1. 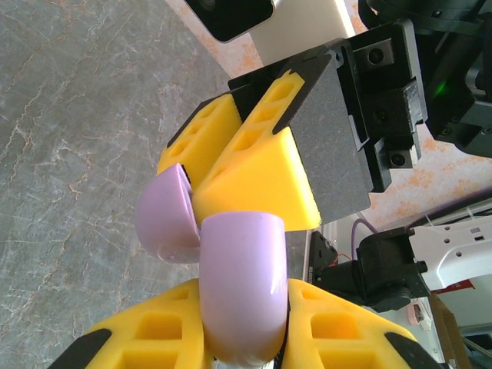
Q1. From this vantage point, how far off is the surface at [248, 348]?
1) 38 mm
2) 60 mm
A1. 2

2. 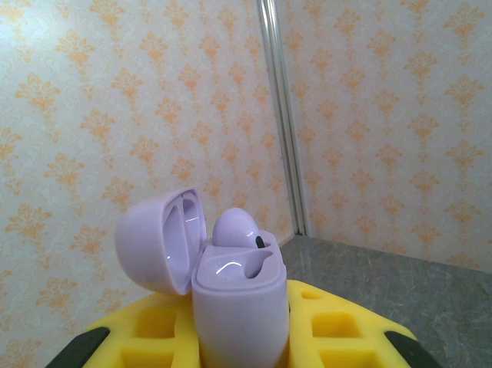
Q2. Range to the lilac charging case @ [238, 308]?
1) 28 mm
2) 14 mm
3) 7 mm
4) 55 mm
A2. 4

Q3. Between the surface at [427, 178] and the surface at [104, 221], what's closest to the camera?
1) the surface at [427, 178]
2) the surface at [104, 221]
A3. 2

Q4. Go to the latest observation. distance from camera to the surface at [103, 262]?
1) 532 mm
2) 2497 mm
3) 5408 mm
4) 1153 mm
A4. 1

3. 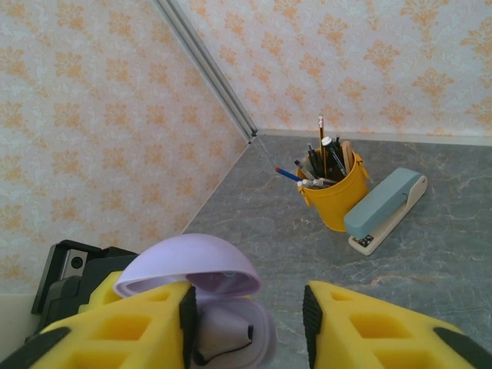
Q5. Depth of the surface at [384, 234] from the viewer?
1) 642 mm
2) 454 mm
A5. 2

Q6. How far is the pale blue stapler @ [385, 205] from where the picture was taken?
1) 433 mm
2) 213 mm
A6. 1

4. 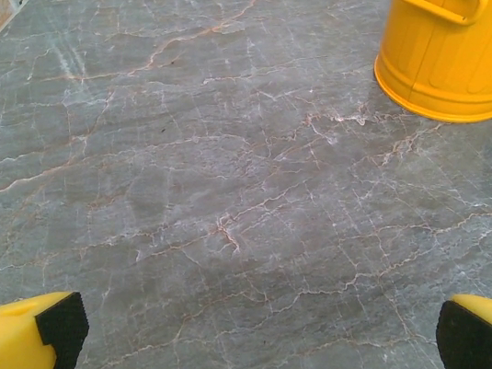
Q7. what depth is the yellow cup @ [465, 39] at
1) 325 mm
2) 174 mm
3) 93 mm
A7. 2

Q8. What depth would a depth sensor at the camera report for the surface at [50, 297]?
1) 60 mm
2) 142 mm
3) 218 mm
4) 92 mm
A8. 4

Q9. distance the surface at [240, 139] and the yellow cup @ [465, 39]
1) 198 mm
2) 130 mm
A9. 2

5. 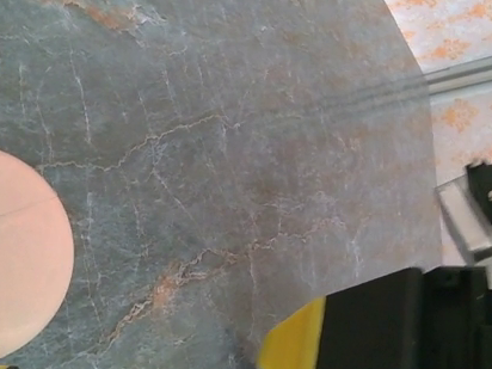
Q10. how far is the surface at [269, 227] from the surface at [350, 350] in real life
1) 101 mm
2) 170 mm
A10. 1

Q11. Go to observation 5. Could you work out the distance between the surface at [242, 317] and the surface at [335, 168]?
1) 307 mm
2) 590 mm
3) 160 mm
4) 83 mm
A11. 3

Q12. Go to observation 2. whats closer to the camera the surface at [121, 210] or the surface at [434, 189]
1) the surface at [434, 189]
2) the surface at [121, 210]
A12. 2

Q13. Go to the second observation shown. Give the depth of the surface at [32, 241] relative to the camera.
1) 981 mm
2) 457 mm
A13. 2

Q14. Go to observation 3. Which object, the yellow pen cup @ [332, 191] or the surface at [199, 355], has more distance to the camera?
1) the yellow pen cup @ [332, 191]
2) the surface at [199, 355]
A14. 1

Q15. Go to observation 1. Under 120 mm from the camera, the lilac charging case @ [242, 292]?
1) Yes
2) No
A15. 1

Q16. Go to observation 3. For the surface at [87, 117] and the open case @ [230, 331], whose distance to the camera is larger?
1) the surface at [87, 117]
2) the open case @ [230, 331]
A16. 1

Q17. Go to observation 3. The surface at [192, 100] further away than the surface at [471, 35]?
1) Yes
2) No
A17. 1

